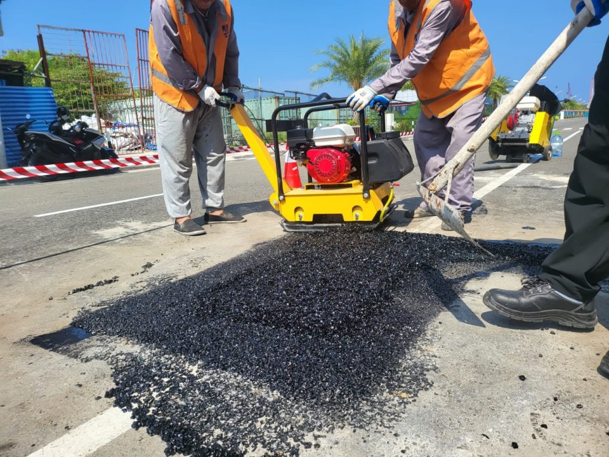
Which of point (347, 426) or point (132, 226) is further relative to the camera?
point (132, 226)

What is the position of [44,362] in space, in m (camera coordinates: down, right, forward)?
(0.59, -1.15, 1.93)

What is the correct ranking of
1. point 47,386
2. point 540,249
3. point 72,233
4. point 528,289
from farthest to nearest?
point 72,233 → point 540,249 → point 528,289 → point 47,386

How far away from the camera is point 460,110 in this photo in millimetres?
3627

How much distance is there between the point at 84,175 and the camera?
1032cm

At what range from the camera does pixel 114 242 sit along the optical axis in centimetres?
385

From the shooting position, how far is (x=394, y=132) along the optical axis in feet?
12.0

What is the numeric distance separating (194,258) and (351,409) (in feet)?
6.93

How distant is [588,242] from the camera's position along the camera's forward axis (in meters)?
1.85

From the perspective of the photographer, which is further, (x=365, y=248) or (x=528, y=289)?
(x=365, y=248)

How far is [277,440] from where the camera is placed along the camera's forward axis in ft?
4.57

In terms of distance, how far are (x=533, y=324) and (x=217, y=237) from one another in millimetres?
2648

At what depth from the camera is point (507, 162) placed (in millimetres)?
9445

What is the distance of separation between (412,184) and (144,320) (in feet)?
16.1

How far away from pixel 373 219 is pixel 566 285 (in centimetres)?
180

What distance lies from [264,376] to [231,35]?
3.43 metres

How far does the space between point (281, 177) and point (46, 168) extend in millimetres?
7527

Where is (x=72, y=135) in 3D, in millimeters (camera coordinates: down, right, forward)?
(-2285, -5716, 10727)

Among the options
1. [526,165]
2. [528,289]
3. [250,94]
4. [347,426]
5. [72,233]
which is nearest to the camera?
[347,426]

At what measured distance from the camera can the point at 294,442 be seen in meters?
1.39

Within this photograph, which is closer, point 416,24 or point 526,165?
point 416,24

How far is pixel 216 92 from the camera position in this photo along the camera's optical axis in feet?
12.6

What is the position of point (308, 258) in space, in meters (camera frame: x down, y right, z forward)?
(0.21, 0.03, 3.05)
